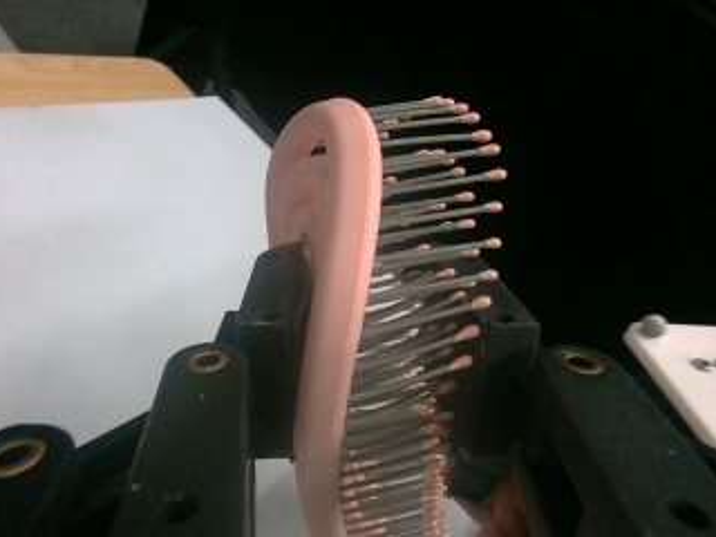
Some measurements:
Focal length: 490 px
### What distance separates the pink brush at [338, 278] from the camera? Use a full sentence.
The range from the camera to the pink brush at [338, 278] is 7.2 cm.

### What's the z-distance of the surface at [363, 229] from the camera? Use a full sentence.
The depth of the surface at [363, 229] is 7.3 cm.

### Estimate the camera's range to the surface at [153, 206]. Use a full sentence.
From the viewpoint of this photo, the surface at [153, 206] is 36.1 cm away.

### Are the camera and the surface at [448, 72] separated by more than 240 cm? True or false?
false

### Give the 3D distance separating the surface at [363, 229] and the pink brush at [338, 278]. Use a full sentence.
The distance separating the surface at [363, 229] and the pink brush at [338, 278] is roughly 0.8 cm.

